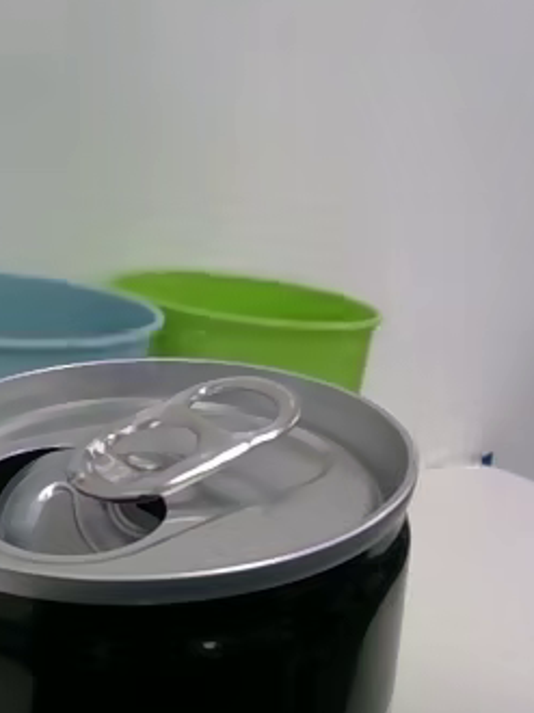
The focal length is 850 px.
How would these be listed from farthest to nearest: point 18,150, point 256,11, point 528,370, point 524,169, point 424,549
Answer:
point 528,370 → point 524,169 → point 424,549 → point 256,11 → point 18,150

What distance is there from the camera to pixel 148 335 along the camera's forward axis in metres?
0.381

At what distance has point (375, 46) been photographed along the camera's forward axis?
676 mm

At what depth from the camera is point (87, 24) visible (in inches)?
19.68

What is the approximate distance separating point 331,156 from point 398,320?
19.0 cm

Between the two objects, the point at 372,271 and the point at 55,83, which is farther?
the point at 372,271

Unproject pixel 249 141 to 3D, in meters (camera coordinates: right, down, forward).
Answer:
(-0.014, -0.146, 0.612)

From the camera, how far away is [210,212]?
1.982 ft

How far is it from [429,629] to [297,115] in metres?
0.378

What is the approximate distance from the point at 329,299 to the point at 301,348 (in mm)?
134

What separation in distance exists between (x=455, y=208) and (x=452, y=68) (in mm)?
121

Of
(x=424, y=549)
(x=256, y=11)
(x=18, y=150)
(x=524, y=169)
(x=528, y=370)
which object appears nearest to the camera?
(x=18, y=150)

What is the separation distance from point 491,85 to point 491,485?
393 mm

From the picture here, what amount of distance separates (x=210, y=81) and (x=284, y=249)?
0.143 m

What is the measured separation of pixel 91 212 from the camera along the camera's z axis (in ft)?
1.751

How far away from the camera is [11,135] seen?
1.583 feet

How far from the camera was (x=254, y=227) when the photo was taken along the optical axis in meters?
0.639

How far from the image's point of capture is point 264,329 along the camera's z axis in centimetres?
44.4

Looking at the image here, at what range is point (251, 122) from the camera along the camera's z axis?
0.608m

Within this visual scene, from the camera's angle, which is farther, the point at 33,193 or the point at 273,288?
the point at 273,288

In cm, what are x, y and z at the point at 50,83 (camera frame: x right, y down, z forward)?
(-12.3, -15.3, 49.2)

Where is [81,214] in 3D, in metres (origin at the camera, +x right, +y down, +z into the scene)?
(-0.115, -0.086, 0.529)
